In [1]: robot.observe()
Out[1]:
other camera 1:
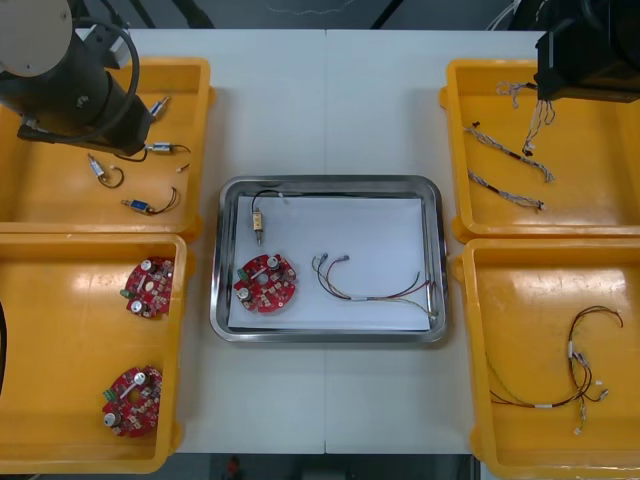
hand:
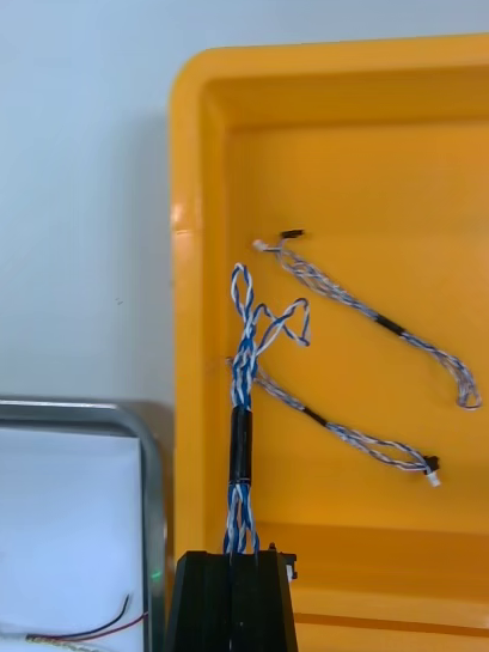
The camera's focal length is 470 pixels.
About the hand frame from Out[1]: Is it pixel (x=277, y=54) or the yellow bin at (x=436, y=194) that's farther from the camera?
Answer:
The yellow bin at (x=436, y=194), by depth.
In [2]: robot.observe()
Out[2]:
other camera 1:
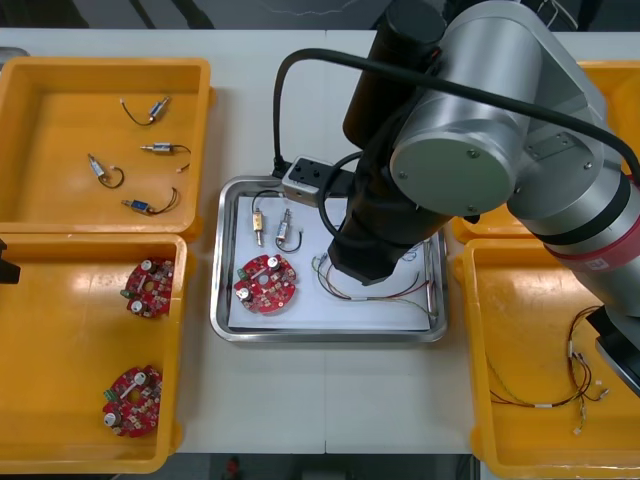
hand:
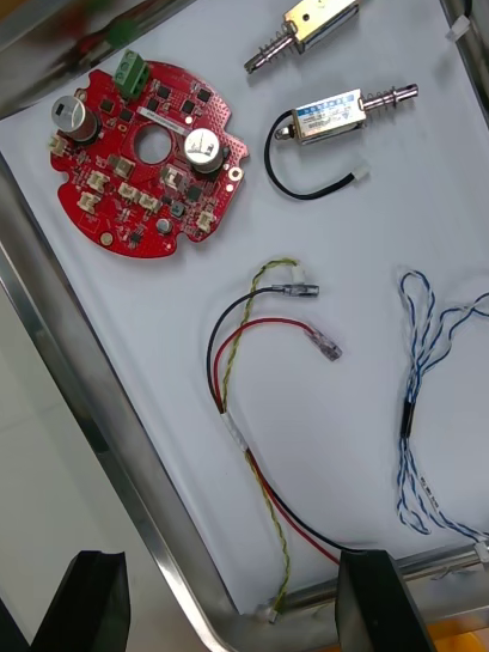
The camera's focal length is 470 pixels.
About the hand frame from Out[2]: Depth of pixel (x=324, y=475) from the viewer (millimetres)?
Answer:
Somewhere near 251 mm.
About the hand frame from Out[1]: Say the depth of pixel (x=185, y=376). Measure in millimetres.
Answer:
Looks like 261 mm.
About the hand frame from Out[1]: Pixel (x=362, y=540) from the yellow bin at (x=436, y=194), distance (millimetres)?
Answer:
Just about 228 mm.
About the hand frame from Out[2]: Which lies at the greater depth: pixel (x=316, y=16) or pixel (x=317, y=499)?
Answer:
Pixel (x=317, y=499) is the farther one.
